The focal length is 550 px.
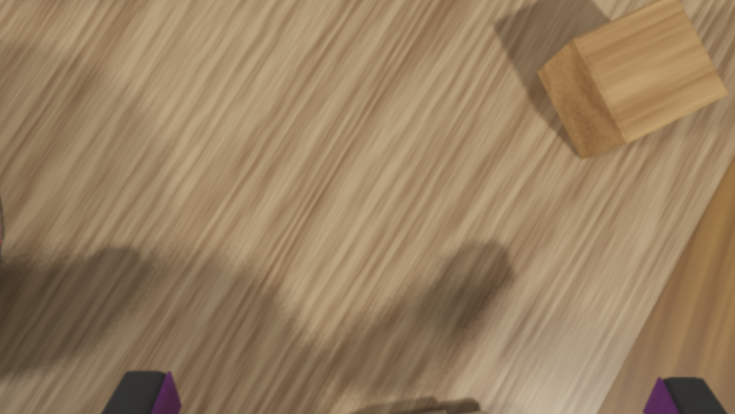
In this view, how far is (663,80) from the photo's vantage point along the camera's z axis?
0.417ft

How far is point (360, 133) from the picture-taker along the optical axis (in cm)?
15.3

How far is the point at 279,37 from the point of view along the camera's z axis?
0.154 metres

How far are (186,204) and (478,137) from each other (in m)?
0.082

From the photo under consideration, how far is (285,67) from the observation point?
0.154 m

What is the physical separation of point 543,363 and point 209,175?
0.104m

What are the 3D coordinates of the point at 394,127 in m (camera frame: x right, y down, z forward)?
(0.008, -0.022, 0.153)

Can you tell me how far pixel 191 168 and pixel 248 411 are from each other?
67mm

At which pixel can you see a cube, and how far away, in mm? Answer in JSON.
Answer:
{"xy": [630, 77], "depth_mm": 127}

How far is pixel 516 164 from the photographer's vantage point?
0.153 metres

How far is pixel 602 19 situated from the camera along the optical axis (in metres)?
0.156

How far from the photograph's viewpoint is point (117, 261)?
0.150m

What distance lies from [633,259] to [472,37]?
0.076 metres

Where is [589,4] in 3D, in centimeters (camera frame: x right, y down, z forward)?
(6.3, -5.8, 15.6)

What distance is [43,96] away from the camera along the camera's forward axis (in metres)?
0.152
